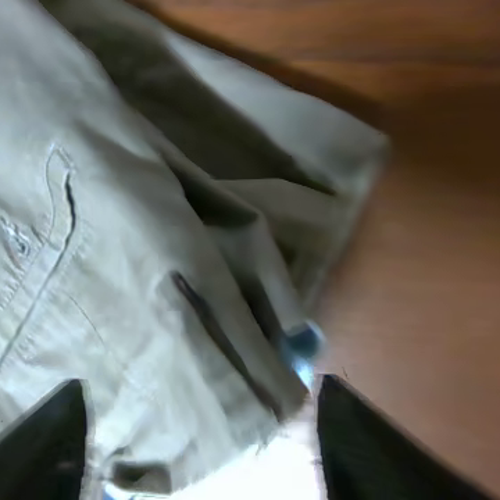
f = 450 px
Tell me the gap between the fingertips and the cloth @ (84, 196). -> My estimate: 114 mm.
